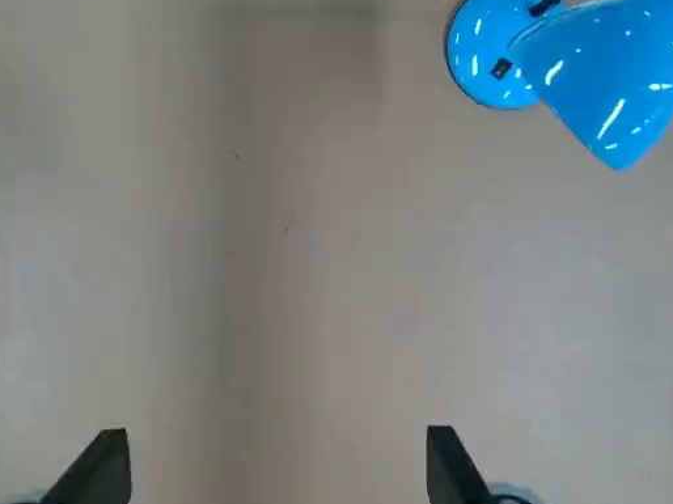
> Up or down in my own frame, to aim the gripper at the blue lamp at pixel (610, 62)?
up
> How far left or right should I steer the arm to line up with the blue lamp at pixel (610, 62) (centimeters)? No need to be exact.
right: 17
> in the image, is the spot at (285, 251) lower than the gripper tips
no
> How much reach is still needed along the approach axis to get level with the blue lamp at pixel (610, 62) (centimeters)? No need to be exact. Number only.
13
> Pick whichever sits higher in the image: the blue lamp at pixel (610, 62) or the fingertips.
the blue lamp at pixel (610, 62)
